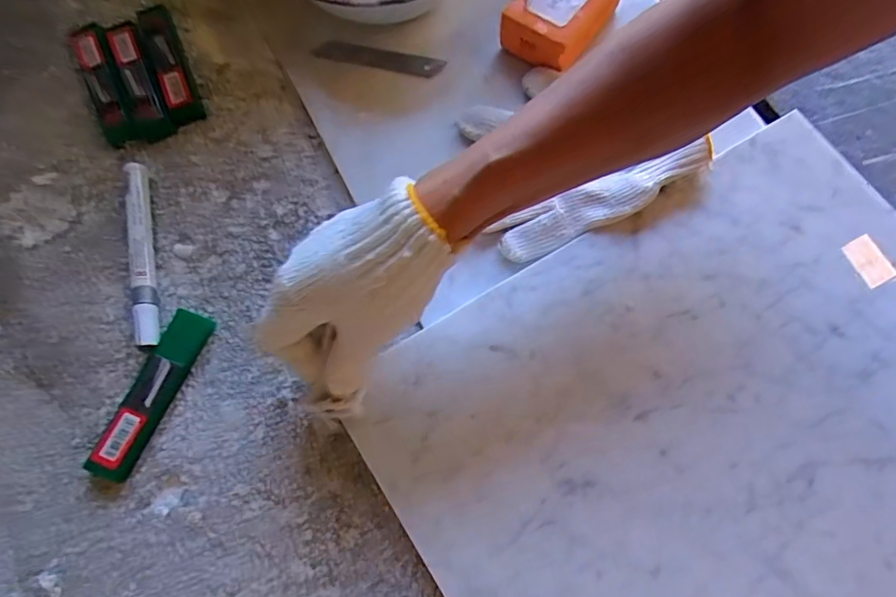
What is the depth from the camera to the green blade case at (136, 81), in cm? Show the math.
Edge pixels: (113, 26), (160, 140)
Actual size across the line of sight ~ 9.5 cm
Size in the image = sqrt((160 - 113)**2 + (140 - 26)**2) = 123 px
Focal length ~ 510 px
Depth = focal length * actual size / size in the image = 510 * 9.5 / 123 = 39.4 cm
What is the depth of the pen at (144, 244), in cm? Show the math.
Edge pixels: (134, 162), (148, 348)
Actual size across the line of sight ~ 13.0 cm
Size in the image = sqrt((148 - 134)**2 + (348 - 162)**2) = 187 px
Depth = focal length * actual size / size in the image = 510 * 13.0 / 187 = 35.5 cm
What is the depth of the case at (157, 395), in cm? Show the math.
Edge pixels: (199, 313), (101, 478)
Actual size across the line of sight ~ 12.4 cm
Size in the image = sqrt((199 - 101)**2 + (478 - 313)**2) = 192 px
Depth = focal length * actual size / size in the image = 510 * 12.4 / 192 = 32.9 cm
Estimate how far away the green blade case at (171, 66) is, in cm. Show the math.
Edge pixels: (148, 7), (190, 123)
Actual size across the line of sight ~ 9.6 cm
Size in the image = sqrt((190 - 148)**2 + (123 - 7)**2) = 123 px
Depth = focal length * actual size / size in the image = 510 * 9.6 / 123 = 39.8 cm
